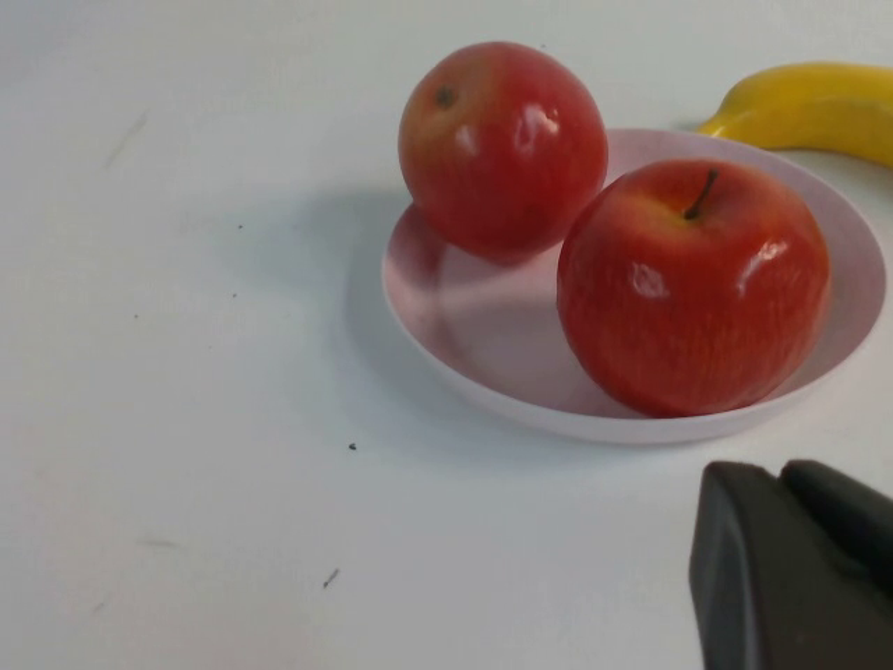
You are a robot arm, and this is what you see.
### Would the apple @ column 695, row 265 go between two walls 3.2 cm apart? True or false?
False

### Which of the two, the apple @ column 695, row 265 or the banana, is further from the camera?
banana

